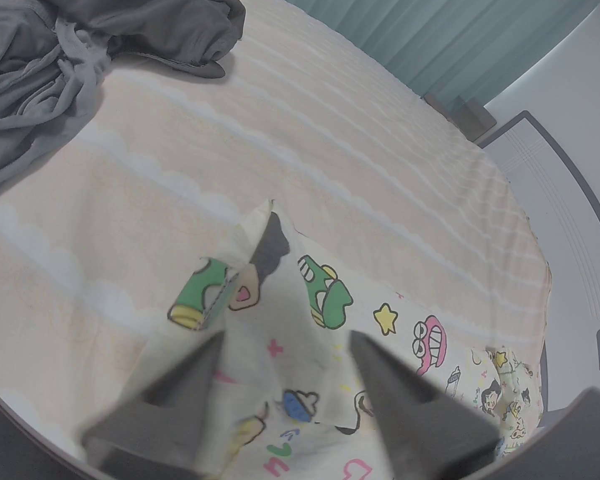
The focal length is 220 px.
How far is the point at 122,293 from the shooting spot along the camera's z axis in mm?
86

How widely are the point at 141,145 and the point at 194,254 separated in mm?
86

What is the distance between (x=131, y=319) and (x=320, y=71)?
441 mm

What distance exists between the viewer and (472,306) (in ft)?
0.861

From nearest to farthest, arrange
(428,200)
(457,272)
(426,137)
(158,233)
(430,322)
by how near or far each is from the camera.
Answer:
1. (158,233)
2. (430,322)
3. (457,272)
4. (428,200)
5. (426,137)

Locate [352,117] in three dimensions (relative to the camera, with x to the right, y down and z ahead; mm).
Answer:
(82, -184, 296)

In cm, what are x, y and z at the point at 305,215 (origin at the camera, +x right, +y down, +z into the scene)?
(0.4, -1.9, 16.5)

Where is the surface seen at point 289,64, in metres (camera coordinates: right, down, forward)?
(-0.014, -0.279, 0.282)

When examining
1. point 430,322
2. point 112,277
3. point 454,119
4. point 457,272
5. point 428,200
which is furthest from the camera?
point 454,119

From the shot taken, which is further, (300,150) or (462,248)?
(462,248)

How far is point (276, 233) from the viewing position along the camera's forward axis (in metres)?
0.137

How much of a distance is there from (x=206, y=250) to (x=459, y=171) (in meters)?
0.705

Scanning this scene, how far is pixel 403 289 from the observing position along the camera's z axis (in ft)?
0.627

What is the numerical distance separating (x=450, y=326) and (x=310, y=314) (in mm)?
196

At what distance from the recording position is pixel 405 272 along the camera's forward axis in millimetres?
201

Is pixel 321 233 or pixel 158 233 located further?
pixel 321 233

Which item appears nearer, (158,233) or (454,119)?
(158,233)

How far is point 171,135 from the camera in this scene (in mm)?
132

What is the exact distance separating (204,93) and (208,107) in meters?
0.022

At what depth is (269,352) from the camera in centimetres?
10.5

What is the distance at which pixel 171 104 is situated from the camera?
0.463 ft

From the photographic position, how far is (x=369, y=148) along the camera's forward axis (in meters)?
0.275

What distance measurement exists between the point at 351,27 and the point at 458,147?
0.932m
